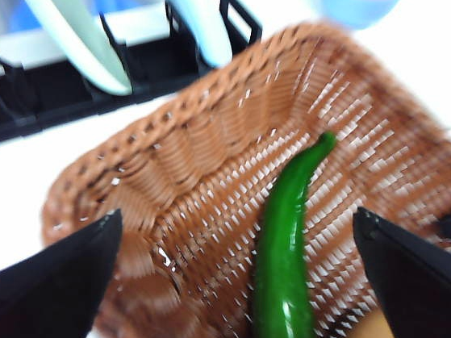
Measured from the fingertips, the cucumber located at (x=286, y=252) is 0.130 meters away.
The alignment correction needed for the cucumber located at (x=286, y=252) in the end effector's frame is 0.032 meters to the right and 0.084 meters down.
